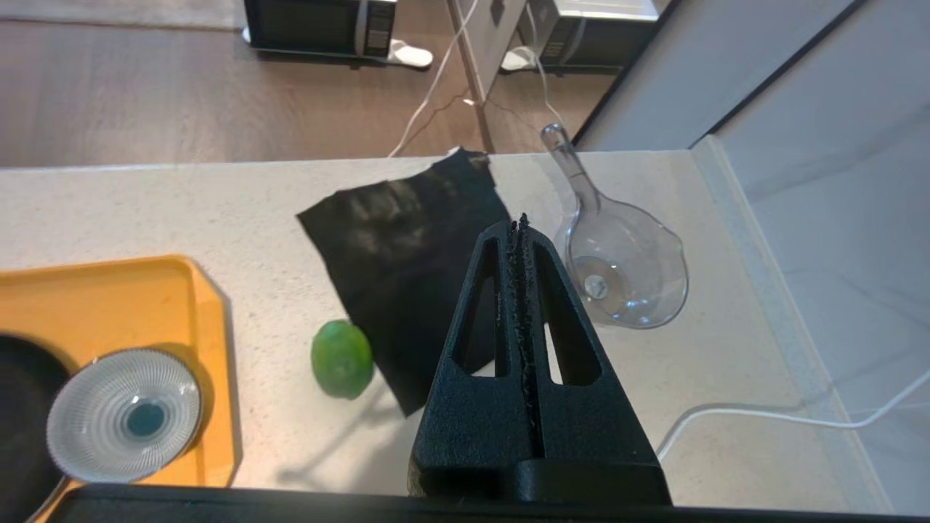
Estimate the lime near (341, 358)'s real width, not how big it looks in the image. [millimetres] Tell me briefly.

61mm or so.

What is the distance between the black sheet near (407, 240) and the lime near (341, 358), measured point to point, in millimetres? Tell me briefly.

Just about 175mm.

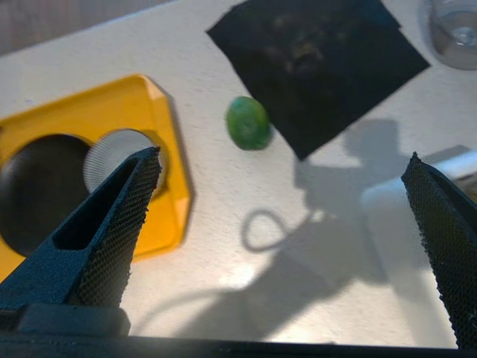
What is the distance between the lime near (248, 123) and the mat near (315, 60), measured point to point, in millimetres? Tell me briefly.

Just about 152mm.

